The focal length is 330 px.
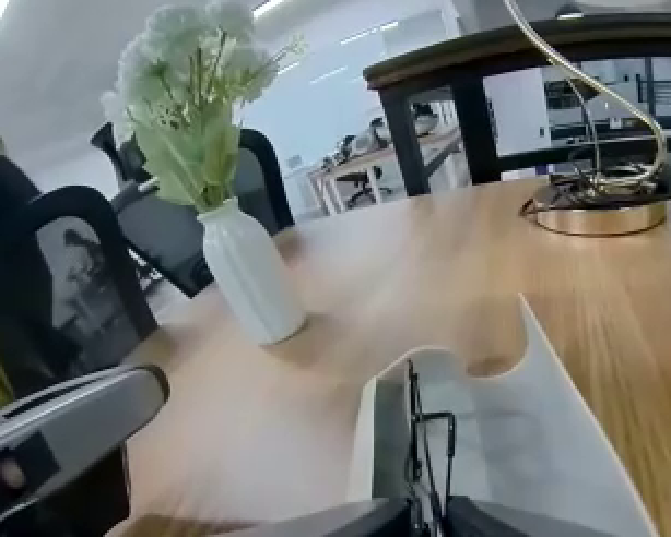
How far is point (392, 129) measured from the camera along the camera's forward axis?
26.35 inches

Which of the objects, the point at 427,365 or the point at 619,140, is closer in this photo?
the point at 427,365

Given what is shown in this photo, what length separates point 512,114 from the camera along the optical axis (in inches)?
157.24

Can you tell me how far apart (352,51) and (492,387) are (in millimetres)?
5415

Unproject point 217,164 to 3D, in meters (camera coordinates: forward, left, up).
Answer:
(0.270, 0.095, 0.083)

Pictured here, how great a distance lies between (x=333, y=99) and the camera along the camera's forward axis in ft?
15.656

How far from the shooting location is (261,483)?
165 mm

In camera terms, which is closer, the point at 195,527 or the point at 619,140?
the point at 195,527

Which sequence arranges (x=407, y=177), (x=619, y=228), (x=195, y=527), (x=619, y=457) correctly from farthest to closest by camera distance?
(x=407, y=177)
(x=619, y=228)
(x=195, y=527)
(x=619, y=457)

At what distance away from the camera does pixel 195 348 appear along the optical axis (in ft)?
1.259

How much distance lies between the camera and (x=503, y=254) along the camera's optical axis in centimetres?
28.8

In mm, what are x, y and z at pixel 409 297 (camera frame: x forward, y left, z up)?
(281, -64, -25)

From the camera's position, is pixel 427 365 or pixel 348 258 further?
pixel 348 258

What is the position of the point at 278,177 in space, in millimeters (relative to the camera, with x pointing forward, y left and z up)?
(834, 141, 221)

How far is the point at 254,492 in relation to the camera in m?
0.161

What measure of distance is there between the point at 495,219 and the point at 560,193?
3.51 inches

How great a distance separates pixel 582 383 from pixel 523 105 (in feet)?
16.550

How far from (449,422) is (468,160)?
1.941ft

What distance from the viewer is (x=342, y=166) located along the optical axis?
7.759 ft

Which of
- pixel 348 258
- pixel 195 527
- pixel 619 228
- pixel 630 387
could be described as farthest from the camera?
pixel 348 258

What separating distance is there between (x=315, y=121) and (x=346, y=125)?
1.512ft

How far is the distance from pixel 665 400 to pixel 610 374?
0.106 feet

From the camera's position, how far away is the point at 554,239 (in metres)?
0.280
